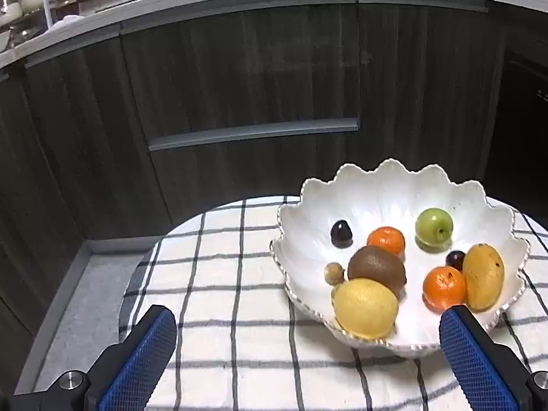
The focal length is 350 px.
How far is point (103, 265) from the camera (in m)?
1.105
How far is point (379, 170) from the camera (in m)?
0.473
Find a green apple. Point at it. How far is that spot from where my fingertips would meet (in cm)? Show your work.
Where the fingertips would meet: at (307, 304), depth ≈ 13.1 cm
Green apple: at (432, 224), depth ≈ 40.2 cm
Forward = object depth - fingertip depth = 40.2 - 13.1 = 27.1 cm
Right of the fingertips ≈ 15.1 cm
Down from the fingertips ≈ -2.1 cm
Total distance = √(forward² + right² + down²) = √(27.1² + 15.1² + (-2.1)²) = 31.1 cm
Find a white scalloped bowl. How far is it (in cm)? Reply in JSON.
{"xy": [385, 196], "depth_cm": 47.3}
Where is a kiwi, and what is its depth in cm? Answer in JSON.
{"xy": [373, 263], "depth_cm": 34.5}
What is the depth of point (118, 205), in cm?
101.5
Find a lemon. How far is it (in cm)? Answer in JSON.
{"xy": [366, 309], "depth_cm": 29.8}
